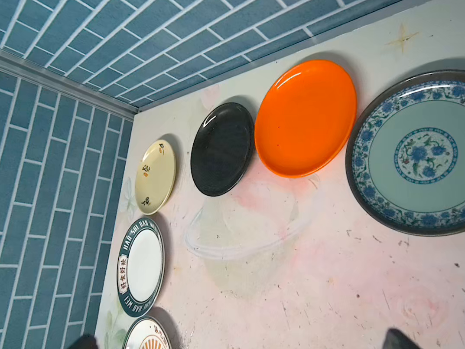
If this photo were printed on thin paper and viewed from the front, which side would the orange plate near <307, 108> be on, right or left?
[1] right [2] left
Answer: 1
After a quarter turn to the left, which edge would the orange plate near <307, 108> be closer to, the bottom or top?
[1] top [2] bottom
Answer: 1
For a narrow frame that holds only half the photo, left or right, which half should go in so the blue-patterned plate near <434, 148> is excluded?
[1] right [2] left
Answer: 2
